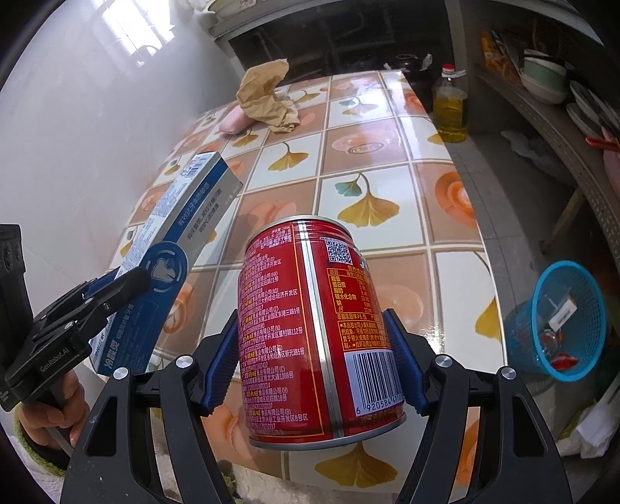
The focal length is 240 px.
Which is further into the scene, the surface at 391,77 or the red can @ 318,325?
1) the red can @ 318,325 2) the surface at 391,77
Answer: 2) the surface at 391,77
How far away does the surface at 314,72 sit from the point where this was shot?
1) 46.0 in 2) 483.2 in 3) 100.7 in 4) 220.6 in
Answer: 1) 46.0 in
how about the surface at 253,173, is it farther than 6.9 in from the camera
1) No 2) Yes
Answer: 2) Yes
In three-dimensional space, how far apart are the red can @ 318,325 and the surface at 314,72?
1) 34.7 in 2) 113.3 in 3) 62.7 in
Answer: 3) 62.7 in
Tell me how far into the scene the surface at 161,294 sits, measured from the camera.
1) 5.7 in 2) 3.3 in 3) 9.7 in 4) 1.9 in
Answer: 1) 5.7 in
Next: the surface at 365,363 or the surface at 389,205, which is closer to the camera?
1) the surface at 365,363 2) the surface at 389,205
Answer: 1) the surface at 365,363
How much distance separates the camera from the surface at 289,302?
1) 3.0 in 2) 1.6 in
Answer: 1) 3.0 in
